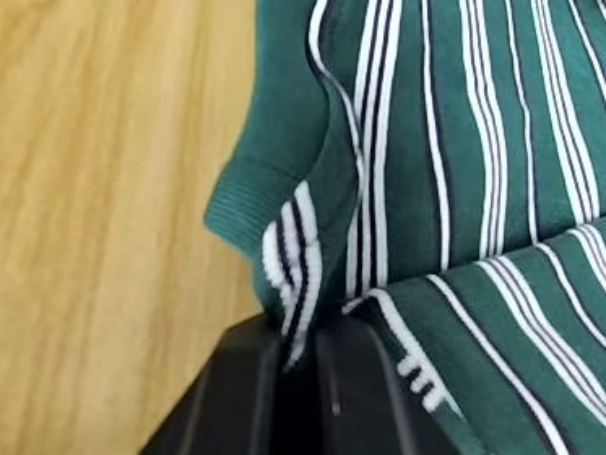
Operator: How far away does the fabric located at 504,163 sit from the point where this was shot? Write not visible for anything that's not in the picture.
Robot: Approx. 164 millimeters.
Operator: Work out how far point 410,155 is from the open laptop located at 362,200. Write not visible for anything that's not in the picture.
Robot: not visible
